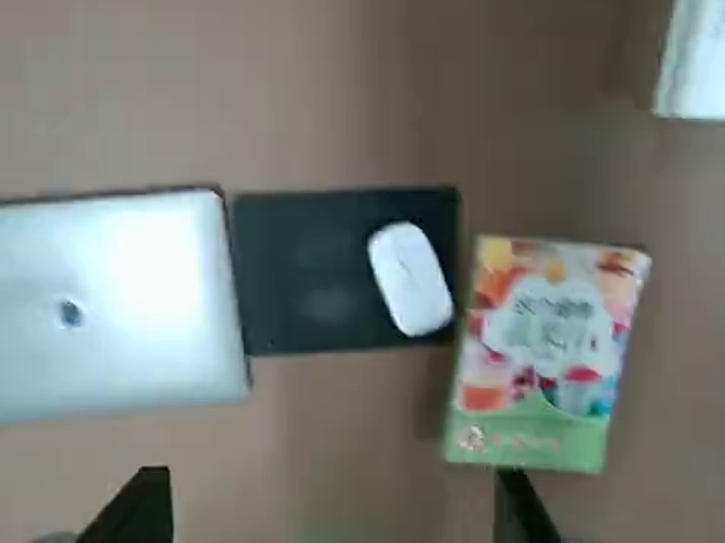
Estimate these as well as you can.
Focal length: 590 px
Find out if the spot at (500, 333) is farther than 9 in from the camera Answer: yes
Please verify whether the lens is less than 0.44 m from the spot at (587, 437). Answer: no
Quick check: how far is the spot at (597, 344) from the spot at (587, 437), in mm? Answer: 103 mm
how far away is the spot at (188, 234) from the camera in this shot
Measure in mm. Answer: 526 mm
